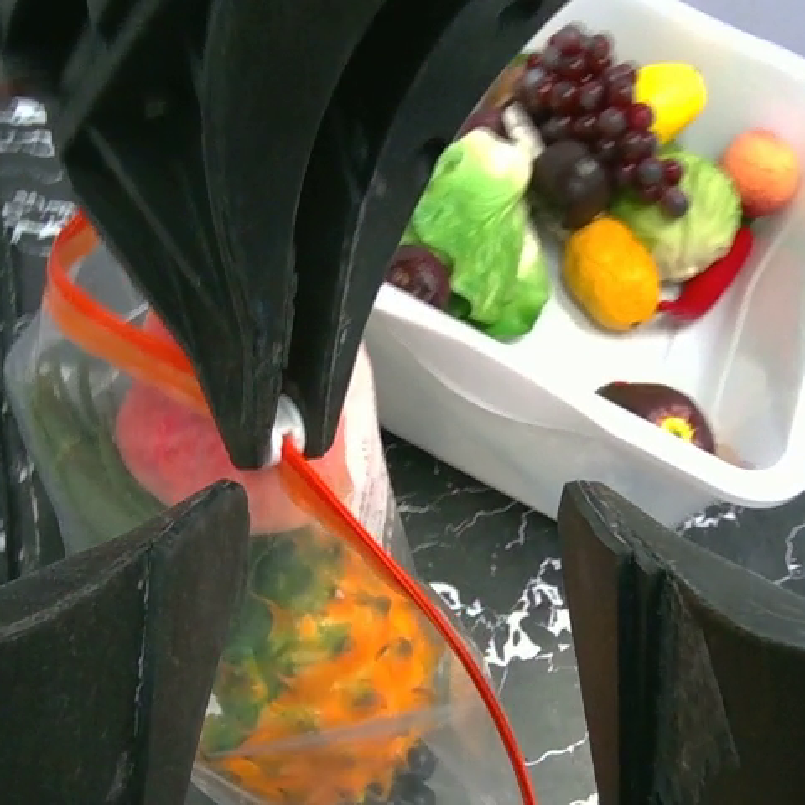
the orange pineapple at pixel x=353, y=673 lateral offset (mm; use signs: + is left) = 20
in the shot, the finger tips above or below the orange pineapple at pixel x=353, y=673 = above
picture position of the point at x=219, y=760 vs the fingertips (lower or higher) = lower
